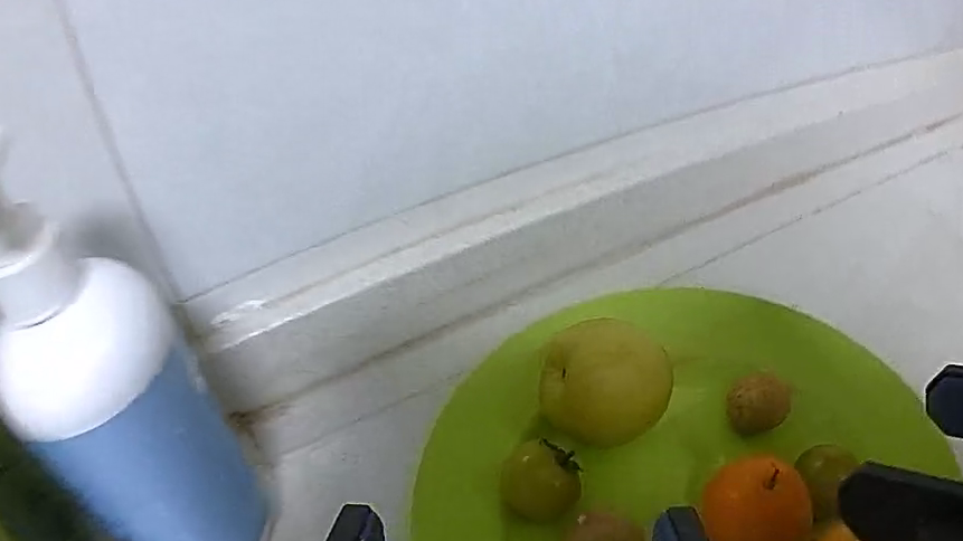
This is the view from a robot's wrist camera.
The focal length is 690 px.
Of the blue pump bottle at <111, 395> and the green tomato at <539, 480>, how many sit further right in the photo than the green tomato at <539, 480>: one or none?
none
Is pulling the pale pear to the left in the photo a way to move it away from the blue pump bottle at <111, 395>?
no
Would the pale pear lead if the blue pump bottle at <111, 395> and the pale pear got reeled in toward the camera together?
no
